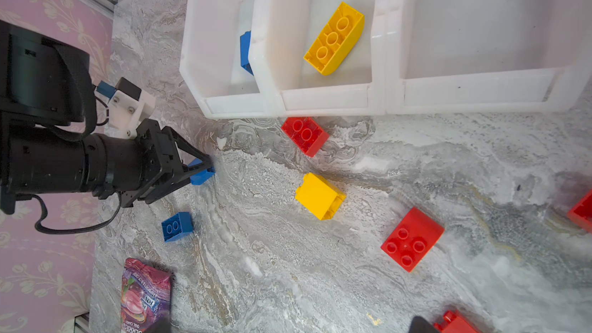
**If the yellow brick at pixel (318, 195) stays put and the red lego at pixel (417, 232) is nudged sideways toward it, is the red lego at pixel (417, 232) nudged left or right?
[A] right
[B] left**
B

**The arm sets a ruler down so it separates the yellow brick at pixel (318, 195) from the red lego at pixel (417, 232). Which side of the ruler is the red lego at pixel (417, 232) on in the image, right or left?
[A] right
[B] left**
A

